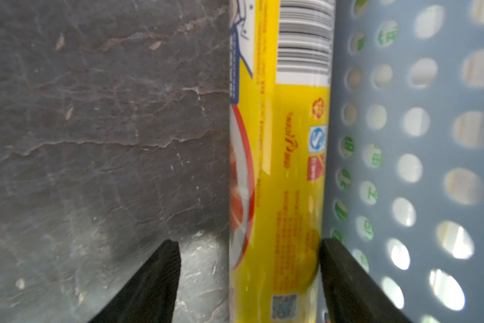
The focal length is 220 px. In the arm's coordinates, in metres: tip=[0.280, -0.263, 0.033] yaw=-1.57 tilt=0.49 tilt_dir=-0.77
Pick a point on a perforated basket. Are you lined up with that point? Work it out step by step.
Perforated basket: at (443, 132)
Going straight down, the gripper lands at: (245, 254)
Error right in the image: about 0.048 m
Error up in the image: about 0.052 m
Image right, in the arm's axes = (cos(yaw), sin(yaw)) = (cos(-1.57), sin(-1.57)) = (0.001, -1.000)
Image up, in the arm's axes = (-sin(yaw), cos(yaw)) = (1.000, 0.001)
Move = error right * image right + error up * image up = 0.048 * (0.001, -1.000) + 0.052 * (1.000, 0.001) = (0.052, -0.048) m
Target = tip + move = (0.280, -0.263) + (0.052, -0.048) = (0.332, -0.311) m
Distance to move = sqrt(0.052^2 + (-0.048)^2) = 0.071 m
Lined up (within 0.02 m)? 0.071 >= 0.02, so no
